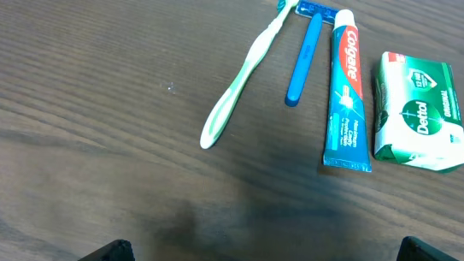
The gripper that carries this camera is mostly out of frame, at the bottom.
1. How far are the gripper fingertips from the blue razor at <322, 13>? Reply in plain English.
Distance from the fingertips to the blue razor at <322, 13>: 23.0 cm.
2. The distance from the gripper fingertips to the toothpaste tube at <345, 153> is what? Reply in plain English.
From the fingertips, the distance to the toothpaste tube at <345, 153> comes to 11.5 cm.
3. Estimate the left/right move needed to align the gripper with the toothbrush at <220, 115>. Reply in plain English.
Taken left-right from the claw, the toothbrush at <220, 115> is located 2.6 cm left.
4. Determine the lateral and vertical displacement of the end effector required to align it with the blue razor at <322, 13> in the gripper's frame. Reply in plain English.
To center the blue razor at <322, 13> on the tool axis, the gripper moves 5.7 cm right and 7.7 cm up.
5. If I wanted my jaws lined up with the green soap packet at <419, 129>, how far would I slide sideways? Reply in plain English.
In the left-right direction, the green soap packet at <419, 129> is displaced from the claw by 10.7 cm right.
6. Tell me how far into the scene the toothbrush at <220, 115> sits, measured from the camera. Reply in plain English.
Along the camera's viewing axis, the toothbrush at <220, 115> is 19.1 cm out.
